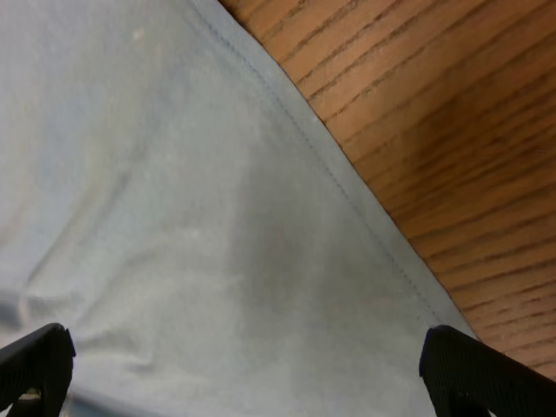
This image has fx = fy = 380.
### Relative to the camera, is the spot at x=131, y=115 farther off than the spot at x=460, y=96? Reply YES or NO.
YES

### How far away from the viewer does the spot at x=45, y=207 sit? Reply in plain English.
Along the camera's viewing axis, the spot at x=45, y=207 is 209 millimetres out.

### The spot at x=472, y=90 is less than 200 millimetres from camera, true? Reply YES or NO.
YES

### camera to the spot at x=191, y=372 distance pls
Reply in plain English.
From the lens, the spot at x=191, y=372 is about 212 millimetres away.

### What's the distance from my viewpoint to the spot at x=80, y=365? Reply in plain English.
The scene depth at the spot at x=80, y=365 is 234 millimetres.

